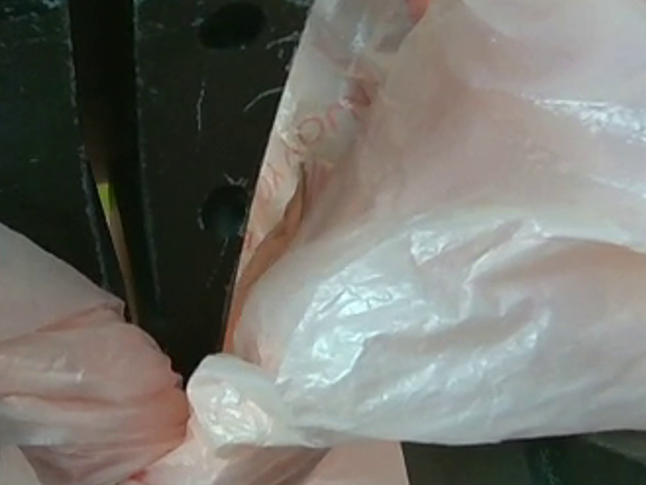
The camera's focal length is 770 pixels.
<question>distance from camera to the point at (564, 484)? Give it in metres.</question>
<answer>0.074</answer>
<question>Estimate how far the point at (197, 246) lies from the point at (597, 344) in the physical scene. Give it in metres.</question>
<answer>0.055</answer>
<question>How far is the point at (597, 344) from where the picture was taken? Give it in metres.</question>
<answer>0.080</answer>
<question>depth of the point at (197, 246)
Give it in metres.</question>
<answer>0.110</answer>
<question>Estimate how far from the lens the point at (222, 350) is. Give it in metres.</question>
<answer>0.127</answer>
<question>Tell me how far into the scene the point at (230, 183) sits, measured from the camera. Give it in metres.</question>
<answer>0.105</answer>
<question>Looking at this photo, what's the depth of the point at (328, 379)? Give it in metres.</question>
<answer>0.090</answer>
<question>Need depth of the point at (505, 301) from the camera. Give it in metres.</question>
<answer>0.082</answer>
